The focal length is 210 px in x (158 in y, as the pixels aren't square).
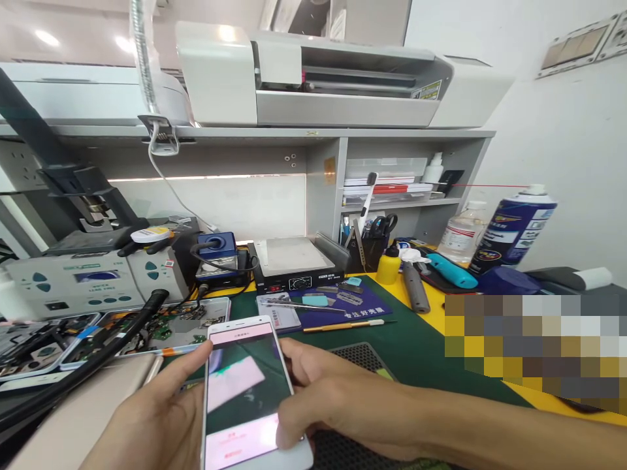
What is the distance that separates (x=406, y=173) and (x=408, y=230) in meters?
0.268

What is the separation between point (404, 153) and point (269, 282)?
486mm

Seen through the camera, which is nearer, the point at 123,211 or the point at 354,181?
the point at 123,211

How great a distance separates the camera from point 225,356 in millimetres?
186

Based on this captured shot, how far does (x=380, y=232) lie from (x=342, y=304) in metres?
0.179

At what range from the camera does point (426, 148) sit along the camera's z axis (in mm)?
515

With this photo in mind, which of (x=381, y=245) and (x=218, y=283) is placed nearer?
(x=218, y=283)

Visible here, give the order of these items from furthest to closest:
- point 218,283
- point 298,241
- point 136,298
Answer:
1. point 298,241
2. point 218,283
3. point 136,298

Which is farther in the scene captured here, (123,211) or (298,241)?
(298,241)

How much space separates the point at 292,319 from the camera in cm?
30.1

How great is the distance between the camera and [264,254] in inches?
16.50

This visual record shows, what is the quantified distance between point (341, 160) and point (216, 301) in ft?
1.256

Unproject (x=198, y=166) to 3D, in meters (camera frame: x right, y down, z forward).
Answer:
(-0.262, -0.207, 0.447)

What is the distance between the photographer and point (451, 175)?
20.35 inches

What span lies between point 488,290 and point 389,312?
181 millimetres

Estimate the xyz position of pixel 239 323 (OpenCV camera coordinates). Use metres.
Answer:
(-0.082, 0.130, 0.222)

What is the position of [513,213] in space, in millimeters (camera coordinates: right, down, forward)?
(325, -47, 384)

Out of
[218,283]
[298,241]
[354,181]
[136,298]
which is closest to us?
[136,298]

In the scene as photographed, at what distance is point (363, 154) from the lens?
0.485 metres

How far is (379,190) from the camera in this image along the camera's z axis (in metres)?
0.423

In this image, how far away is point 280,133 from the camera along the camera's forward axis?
32.5 centimetres

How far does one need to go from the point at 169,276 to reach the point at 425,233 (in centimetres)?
63.1

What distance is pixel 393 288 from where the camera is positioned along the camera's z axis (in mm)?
399
